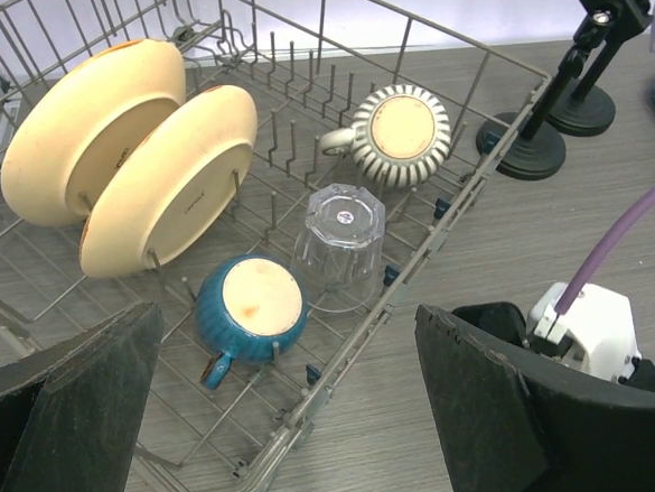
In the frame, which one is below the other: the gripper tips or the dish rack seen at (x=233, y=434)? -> the dish rack seen at (x=233, y=434)
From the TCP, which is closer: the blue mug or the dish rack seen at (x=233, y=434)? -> the blue mug
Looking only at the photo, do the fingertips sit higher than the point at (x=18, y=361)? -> yes
